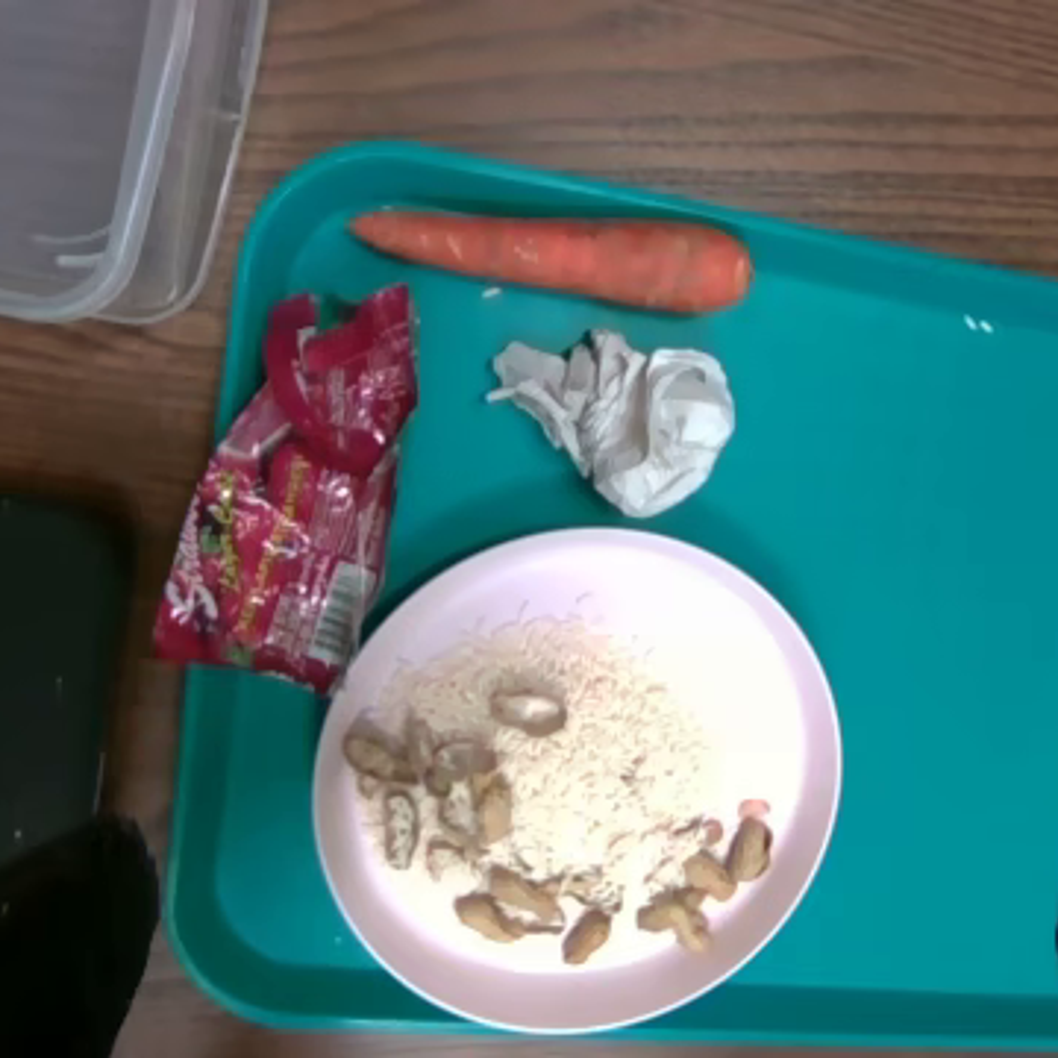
Comparing how far the teal tray and the red wrapper are from the camera, the farther is the teal tray.
To fit around the red wrapper, the fingers should spread 5.6 centimeters.
As far as I can tell, the carrot is 30.4 centimeters from the camera.
The distance from the camera to the tissue is 30.5 centimeters.
Measured end to end, the red wrapper is approximately 11.8 centimeters.
